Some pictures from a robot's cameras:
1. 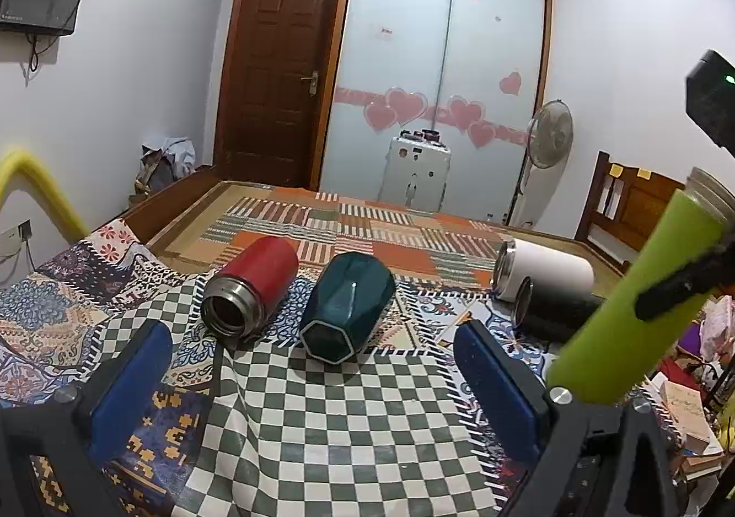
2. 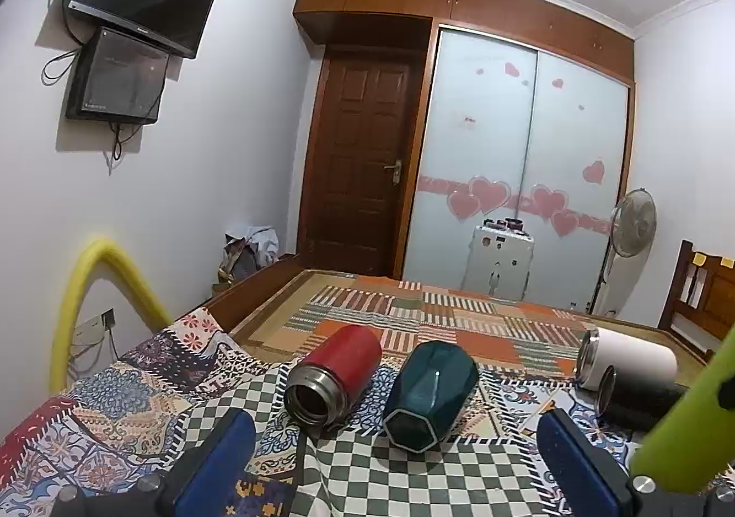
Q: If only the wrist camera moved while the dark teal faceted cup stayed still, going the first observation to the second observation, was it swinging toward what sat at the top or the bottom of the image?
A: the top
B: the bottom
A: A
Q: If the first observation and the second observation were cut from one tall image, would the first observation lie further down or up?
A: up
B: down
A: B
